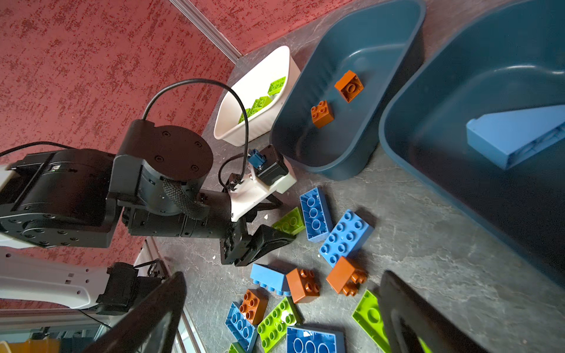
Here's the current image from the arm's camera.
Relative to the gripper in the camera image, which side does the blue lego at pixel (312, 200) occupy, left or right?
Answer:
Right
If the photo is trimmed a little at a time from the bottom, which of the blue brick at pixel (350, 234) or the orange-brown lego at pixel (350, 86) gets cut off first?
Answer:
The blue brick
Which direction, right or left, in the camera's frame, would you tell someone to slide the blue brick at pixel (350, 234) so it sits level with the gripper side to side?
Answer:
Left
